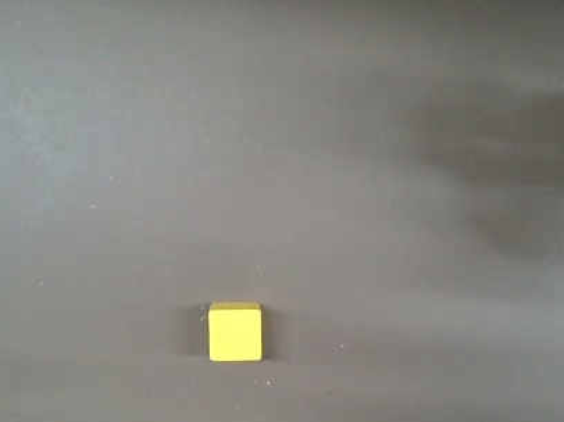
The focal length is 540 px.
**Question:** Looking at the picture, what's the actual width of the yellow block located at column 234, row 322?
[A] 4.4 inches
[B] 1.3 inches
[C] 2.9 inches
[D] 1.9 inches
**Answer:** [D] 1.9 inches

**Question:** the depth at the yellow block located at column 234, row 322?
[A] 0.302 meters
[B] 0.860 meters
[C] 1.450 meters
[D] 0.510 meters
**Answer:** [D] 0.510 meters

